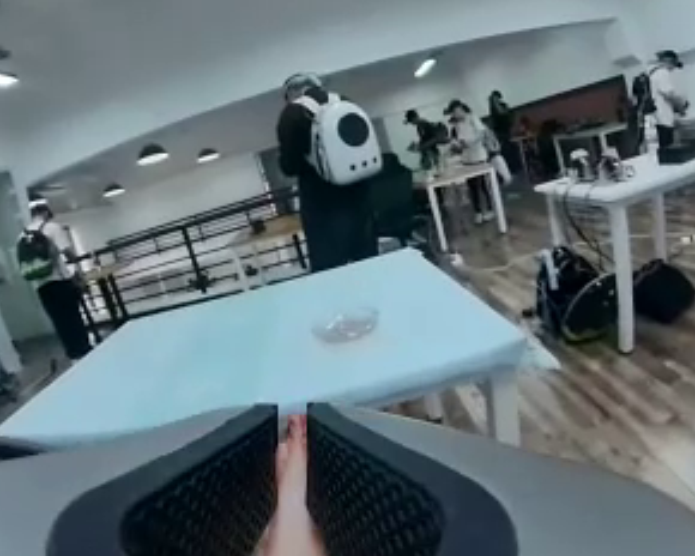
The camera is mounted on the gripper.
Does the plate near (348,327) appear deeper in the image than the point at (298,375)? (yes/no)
yes

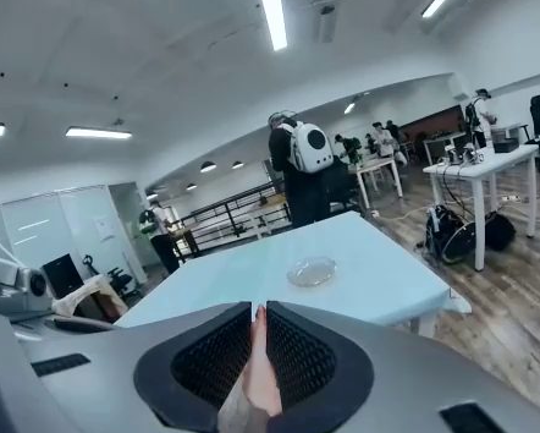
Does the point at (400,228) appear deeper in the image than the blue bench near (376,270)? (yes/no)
yes

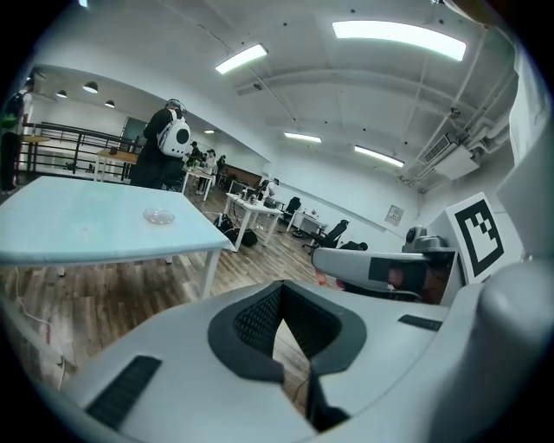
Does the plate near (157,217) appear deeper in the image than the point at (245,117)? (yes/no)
no

